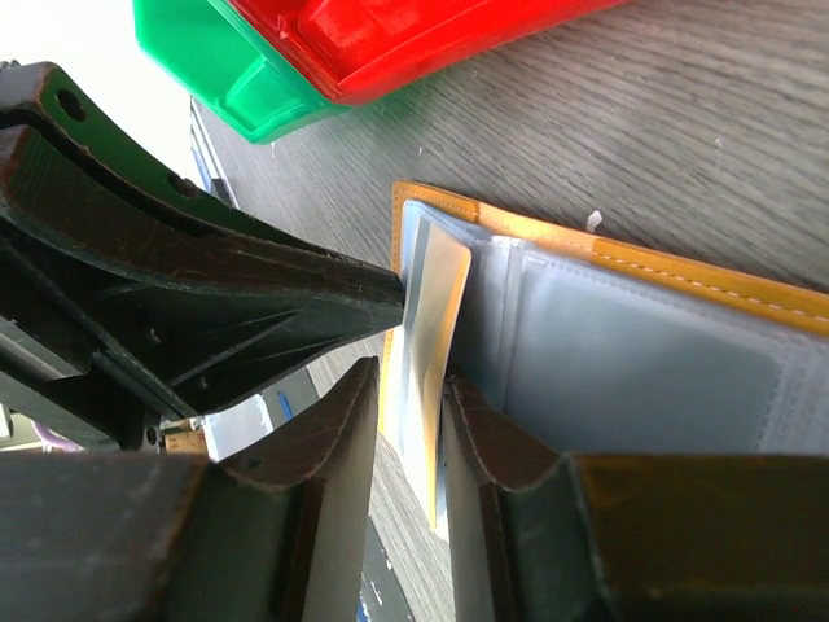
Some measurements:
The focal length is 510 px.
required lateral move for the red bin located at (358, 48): left
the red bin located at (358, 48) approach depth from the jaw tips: 4 centimetres
